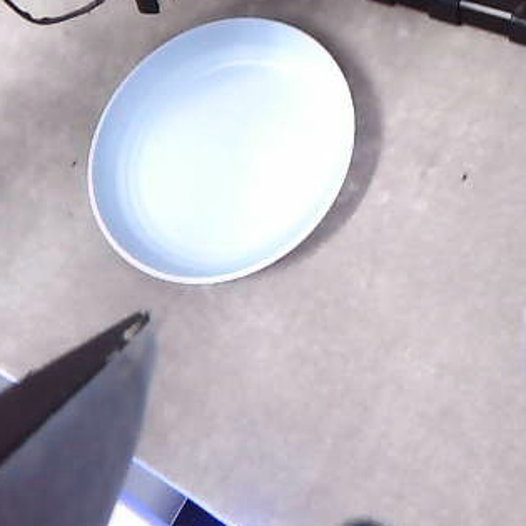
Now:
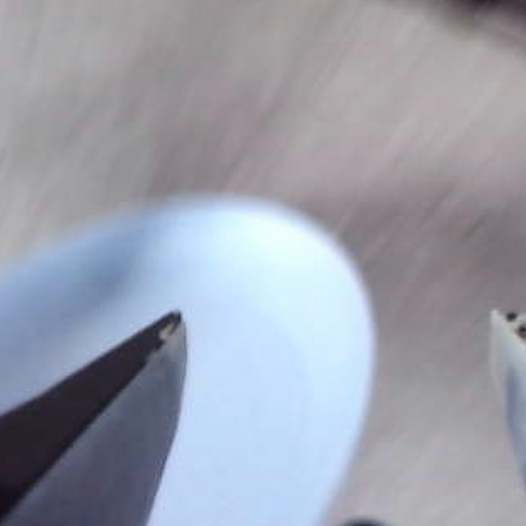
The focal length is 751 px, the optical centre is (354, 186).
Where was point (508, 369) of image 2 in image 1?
on the gripper
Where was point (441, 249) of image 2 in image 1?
[436, 199]
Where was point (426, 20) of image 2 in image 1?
[416, 22]
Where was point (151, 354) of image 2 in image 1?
on the gripper
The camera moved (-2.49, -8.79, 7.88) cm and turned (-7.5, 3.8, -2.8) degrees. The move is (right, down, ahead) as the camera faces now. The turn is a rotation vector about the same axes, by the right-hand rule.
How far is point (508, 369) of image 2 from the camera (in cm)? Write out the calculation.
Match in image 1: it moves with the camera, so can't triangulate
Depth by eye ≈ 12.6 cm
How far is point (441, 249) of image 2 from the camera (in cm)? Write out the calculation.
Match in image 1: (436, 199)
Lens distortion: small
Without the rotation = (436, 199) rotated by (7.5, -3.8, 2.8) degrees = (388, 103)
Disparity in y = 103 − 249 = -146 px
Pixels from centre = 103 − 186 = -83 px
Depth = (focal length × move down − pixels from centre × move ahead) ÷ disparity = (751 × (-8.79) − (-83) × 7.88) ÷ (-146) = (-6601.29 − (-654.04)) ÷ (-146) = -5947.25 ÷ (-146) = 40.7 cm
